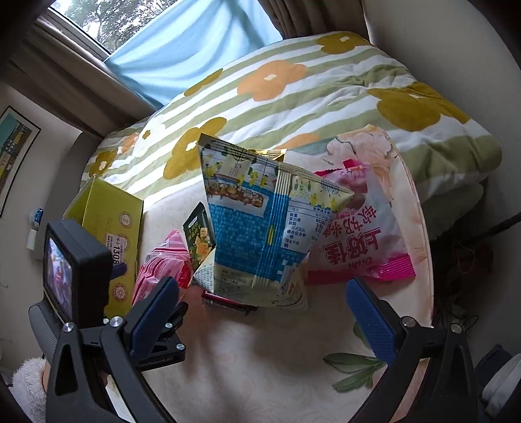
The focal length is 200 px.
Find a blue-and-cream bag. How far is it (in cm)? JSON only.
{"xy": [260, 234], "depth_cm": 11.4}
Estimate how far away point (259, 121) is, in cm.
56.4
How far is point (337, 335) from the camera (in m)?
0.147
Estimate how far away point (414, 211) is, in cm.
14.0
